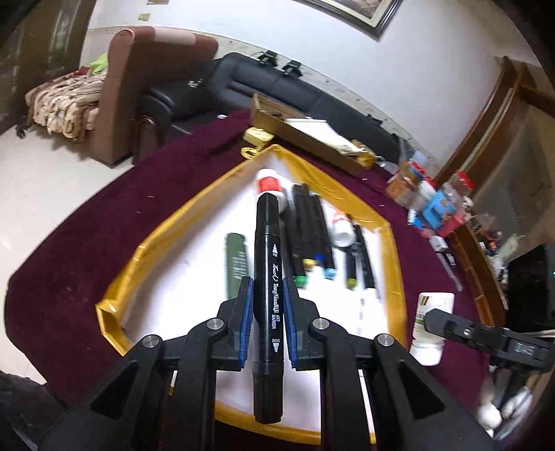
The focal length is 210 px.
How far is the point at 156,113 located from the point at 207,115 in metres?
0.378

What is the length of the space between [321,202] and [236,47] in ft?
5.860

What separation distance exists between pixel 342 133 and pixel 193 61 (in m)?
1.219

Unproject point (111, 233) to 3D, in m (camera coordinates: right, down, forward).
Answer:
(-0.130, 0.005, 0.145)

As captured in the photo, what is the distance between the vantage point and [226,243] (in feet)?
0.598

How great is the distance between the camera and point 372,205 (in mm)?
436

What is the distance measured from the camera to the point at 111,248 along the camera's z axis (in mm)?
138

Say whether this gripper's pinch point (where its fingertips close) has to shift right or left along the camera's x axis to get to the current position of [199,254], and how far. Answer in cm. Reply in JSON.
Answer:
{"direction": "left", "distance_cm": 5.6}

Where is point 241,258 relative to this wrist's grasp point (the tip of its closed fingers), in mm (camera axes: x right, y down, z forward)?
(-21, -10, 44)

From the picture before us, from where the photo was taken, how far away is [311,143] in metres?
0.428

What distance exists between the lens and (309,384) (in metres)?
0.131

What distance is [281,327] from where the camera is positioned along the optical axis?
102mm

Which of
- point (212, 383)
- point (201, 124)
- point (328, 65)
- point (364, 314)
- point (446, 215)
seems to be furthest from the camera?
point (328, 65)

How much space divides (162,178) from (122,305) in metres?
0.160

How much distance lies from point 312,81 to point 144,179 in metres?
1.715

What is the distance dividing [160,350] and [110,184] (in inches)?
7.54

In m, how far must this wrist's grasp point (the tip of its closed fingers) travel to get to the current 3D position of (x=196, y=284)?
0.058

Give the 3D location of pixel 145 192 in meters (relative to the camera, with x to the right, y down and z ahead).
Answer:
(-0.122, -0.036, 0.189)

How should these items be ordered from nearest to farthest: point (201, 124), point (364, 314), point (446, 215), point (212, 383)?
point (212, 383), point (364, 314), point (446, 215), point (201, 124)

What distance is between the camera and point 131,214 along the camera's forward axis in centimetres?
16.7

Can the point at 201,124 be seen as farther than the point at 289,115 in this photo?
Yes

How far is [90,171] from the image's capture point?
39.23 inches

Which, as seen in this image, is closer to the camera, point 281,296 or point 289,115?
point 281,296

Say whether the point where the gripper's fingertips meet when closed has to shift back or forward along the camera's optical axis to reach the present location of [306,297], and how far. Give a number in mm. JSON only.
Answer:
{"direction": "forward", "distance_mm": 59}

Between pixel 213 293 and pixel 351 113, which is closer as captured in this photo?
pixel 213 293

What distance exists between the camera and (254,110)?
1.267 ft

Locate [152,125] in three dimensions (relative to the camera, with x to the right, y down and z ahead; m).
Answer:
(-0.669, -0.605, 1.026)
